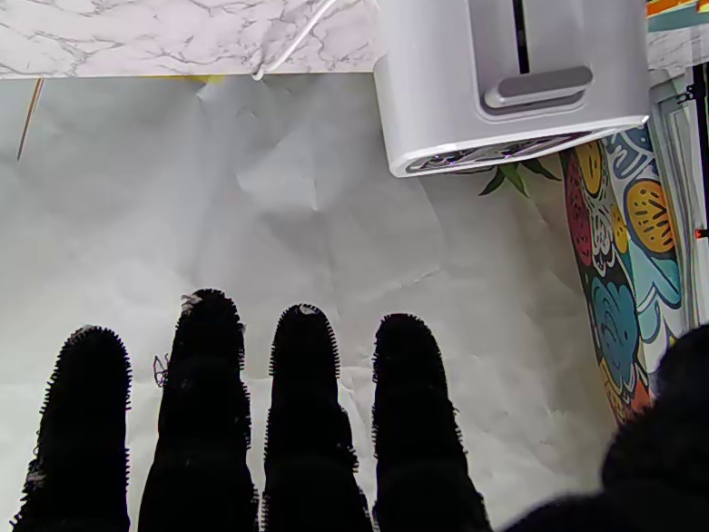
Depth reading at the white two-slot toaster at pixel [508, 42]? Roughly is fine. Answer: 10 in.
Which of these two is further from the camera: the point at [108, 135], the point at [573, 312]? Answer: The point at [573, 312].
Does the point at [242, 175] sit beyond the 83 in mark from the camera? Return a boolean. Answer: False
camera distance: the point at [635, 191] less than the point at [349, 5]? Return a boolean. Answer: False
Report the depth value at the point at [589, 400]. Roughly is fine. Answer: 47 in.
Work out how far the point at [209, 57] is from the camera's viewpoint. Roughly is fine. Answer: 21 in.
